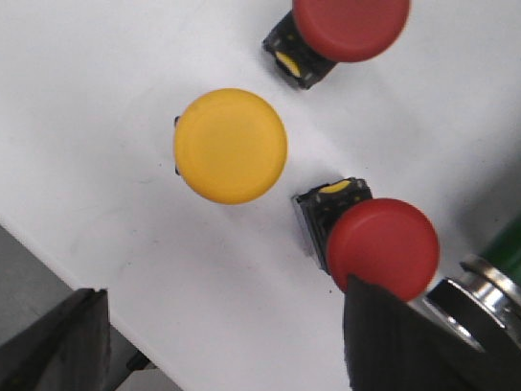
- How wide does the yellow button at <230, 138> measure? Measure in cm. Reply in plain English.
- The breadth of the yellow button at <230, 138> is about 3.7cm.
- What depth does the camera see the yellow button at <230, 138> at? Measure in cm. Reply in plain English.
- Along the camera's viewing axis, the yellow button at <230, 138> is 15.5cm out.
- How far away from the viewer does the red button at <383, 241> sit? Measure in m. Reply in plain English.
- The estimated depth of the red button at <383, 241> from the camera is 0.160m.
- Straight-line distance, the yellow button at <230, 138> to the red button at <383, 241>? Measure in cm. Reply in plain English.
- A straight line from the yellow button at <230, 138> to the red button at <383, 241> would be 6.3cm long.
